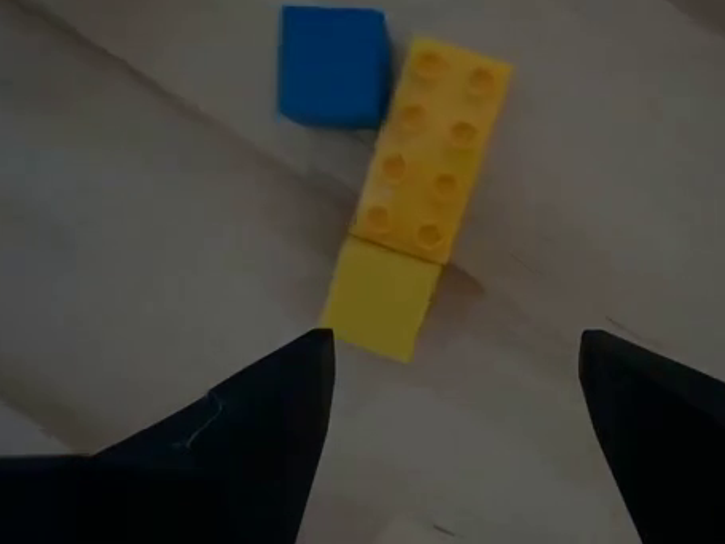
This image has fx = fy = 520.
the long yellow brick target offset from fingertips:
0.004 m to the left; 0.031 m up; 0.064 m forward
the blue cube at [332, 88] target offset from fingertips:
0.034 m to the left; 0.050 m up; 0.060 m forward
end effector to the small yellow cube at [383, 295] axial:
0.046 m
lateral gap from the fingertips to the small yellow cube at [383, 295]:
0.019 m to the left
